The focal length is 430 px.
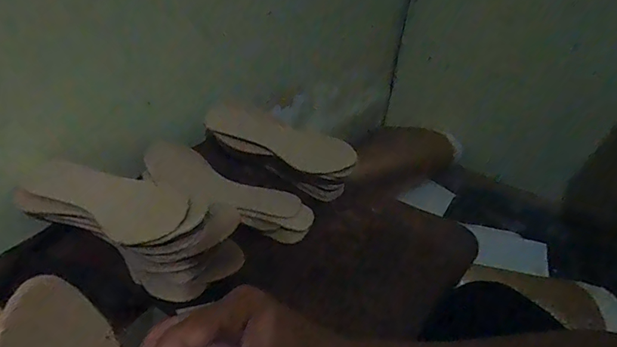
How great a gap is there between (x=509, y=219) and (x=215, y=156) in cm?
94.5

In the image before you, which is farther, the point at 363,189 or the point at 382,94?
the point at 382,94

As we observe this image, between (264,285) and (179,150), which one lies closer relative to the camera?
(264,285)

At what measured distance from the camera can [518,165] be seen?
1.123m

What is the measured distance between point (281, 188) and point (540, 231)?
3.145 ft

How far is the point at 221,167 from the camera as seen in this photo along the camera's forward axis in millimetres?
661

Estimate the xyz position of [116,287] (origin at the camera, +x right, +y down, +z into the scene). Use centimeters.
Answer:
(-20.5, 12.2, 46.5)

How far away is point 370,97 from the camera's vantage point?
50.72 inches

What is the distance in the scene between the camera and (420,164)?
1.313 meters

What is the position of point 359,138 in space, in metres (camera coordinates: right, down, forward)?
(0.170, -0.116, 1.447)

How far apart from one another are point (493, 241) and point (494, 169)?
0.748 ft

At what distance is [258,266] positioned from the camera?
51.4 cm

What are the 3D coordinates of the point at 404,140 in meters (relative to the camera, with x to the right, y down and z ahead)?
(0.285, -0.099, 1.293)

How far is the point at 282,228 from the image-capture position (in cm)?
54.8

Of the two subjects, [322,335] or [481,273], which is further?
[481,273]

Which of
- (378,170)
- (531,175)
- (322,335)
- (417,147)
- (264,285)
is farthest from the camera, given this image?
(378,170)

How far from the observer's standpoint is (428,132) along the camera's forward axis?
1225 millimetres

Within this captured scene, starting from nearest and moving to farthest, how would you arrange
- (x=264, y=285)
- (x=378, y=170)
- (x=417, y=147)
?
(x=264, y=285) → (x=417, y=147) → (x=378, y=170)

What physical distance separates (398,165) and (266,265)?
0.930m

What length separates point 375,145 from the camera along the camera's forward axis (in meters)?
1.401

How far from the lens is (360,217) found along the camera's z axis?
57.9cm

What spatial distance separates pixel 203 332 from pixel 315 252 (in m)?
0.301

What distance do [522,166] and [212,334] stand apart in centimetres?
106.7
